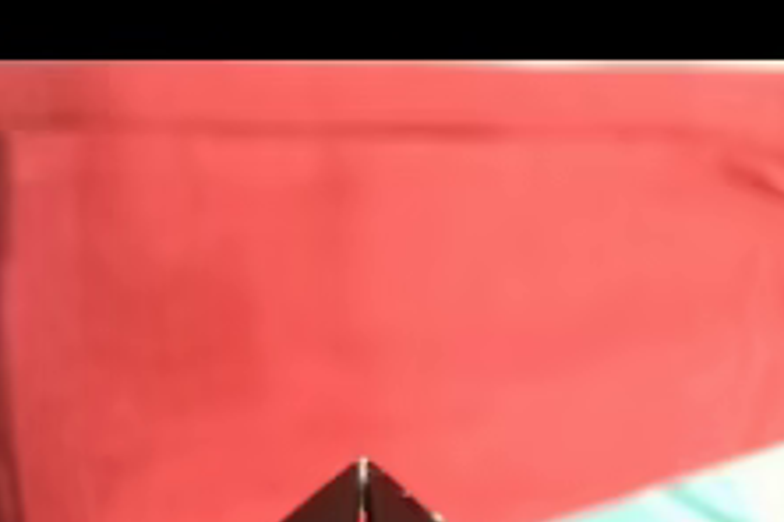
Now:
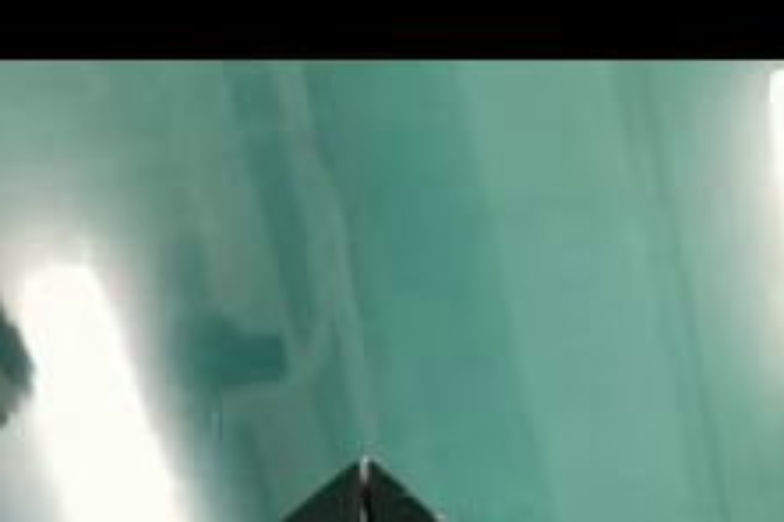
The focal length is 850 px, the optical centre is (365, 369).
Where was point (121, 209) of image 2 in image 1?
out of view
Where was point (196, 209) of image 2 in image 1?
out of view
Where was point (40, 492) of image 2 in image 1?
out of view
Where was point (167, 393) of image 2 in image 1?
out of view
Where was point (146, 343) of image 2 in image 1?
out of view
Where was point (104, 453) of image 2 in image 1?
out of view
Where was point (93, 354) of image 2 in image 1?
out of view
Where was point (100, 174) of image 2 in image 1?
out of view
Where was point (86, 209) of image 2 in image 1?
out of view
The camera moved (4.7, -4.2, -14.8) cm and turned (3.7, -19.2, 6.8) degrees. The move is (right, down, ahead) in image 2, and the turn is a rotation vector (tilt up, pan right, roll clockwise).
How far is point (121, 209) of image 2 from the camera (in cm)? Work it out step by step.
Same point in image 1: out of view, so can't triangulate
Estimated depth ≈ 35.6 cm
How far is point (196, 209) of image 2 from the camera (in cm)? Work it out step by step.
Same point in image 1: out of view, so can't triangulate
Estimated depth ≈ 36.0 cm
